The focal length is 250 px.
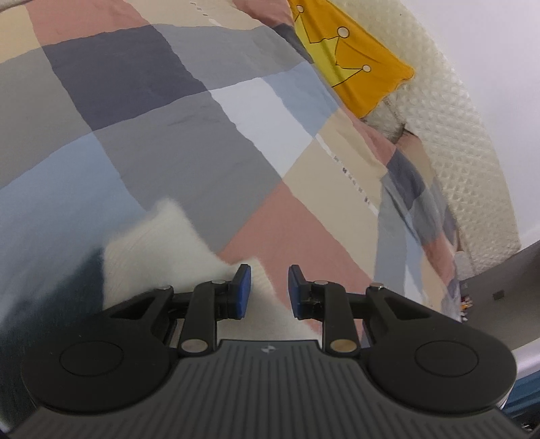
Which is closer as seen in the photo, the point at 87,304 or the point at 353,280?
the point at 87,304

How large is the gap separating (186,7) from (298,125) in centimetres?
37.3

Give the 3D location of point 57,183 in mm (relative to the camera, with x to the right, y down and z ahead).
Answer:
(-169, -23, 148)

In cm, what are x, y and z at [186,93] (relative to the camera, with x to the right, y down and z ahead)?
(-11.1, -15.7, 29.7)

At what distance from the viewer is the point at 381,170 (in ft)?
2.33

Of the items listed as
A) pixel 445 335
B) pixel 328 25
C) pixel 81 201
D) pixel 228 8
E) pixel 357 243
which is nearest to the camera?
pixel 445 335

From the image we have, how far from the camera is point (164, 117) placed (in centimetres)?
25.7

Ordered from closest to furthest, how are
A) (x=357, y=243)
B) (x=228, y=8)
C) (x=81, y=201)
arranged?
(x=81, y=201) < (x=357, y=243) < (x=228, y=8)

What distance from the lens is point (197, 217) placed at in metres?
0.23

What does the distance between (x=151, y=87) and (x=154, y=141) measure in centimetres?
8.6

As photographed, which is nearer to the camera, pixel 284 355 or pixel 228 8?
pixel 284 355

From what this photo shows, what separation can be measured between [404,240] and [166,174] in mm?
659

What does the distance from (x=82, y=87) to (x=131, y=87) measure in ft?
0.20

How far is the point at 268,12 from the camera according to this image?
23.71 inches

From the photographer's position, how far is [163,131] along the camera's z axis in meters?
0.25

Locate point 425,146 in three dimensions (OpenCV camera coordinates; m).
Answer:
(0.683, -0.291, 0.939)

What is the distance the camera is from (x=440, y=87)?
2.606ft

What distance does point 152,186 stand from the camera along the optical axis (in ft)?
0.71

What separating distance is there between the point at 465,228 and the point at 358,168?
89.8cm

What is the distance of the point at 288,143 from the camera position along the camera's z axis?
16.61 inches

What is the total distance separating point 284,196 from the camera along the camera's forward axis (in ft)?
1.15

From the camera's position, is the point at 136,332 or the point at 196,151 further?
the point at 196,151

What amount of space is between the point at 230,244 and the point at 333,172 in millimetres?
319
